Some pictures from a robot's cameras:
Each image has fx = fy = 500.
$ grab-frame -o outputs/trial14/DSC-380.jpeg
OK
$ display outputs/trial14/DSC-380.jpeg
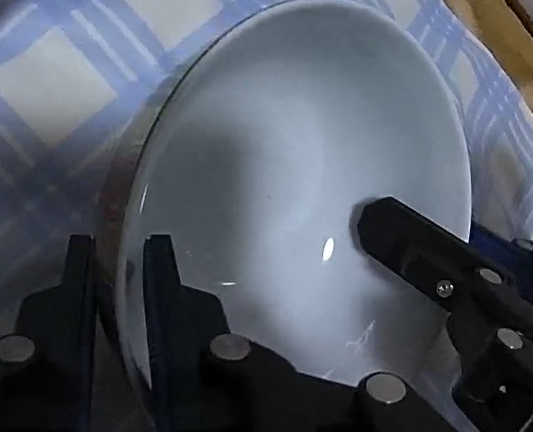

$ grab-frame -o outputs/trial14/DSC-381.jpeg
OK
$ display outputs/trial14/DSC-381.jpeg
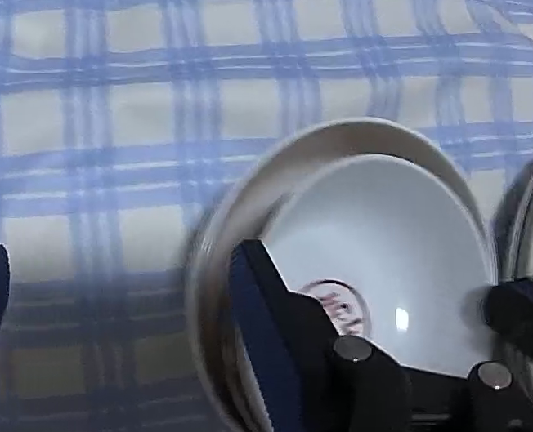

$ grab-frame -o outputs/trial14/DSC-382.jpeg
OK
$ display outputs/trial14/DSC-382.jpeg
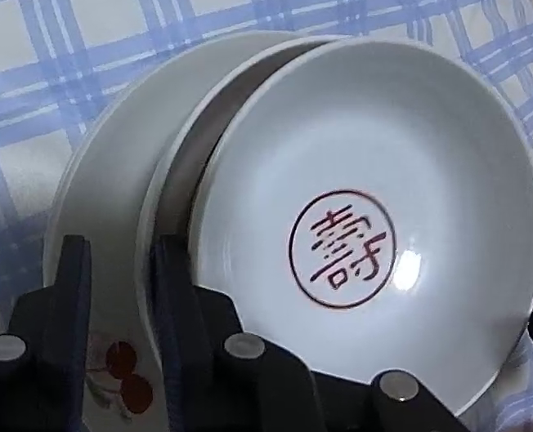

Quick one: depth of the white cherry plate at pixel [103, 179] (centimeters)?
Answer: 15.3 centimeters
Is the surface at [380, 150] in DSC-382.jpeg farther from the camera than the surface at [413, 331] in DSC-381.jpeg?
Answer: no
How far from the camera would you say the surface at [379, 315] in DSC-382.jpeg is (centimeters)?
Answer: 17.5 centimeters
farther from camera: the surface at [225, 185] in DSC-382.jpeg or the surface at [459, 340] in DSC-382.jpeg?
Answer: the surface at [459, 340] in DSC-382.jpeg
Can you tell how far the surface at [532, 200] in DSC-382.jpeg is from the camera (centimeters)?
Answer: 16.1 centimeters
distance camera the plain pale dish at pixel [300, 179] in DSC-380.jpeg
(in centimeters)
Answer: 15.4 centimeters
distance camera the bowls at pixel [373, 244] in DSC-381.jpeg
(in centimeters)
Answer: 20.9 centimeters
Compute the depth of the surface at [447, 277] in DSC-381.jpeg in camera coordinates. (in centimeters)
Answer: 20.4 centimeters
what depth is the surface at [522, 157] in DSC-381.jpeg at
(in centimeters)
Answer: 29.6 centimeters
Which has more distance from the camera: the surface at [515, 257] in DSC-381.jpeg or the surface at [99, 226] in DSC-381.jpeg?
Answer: the surface at [515, 257] in DSC-381.jpeg
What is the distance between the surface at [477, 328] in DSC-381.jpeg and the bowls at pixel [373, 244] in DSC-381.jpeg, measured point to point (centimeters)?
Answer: 6.0 centimeters
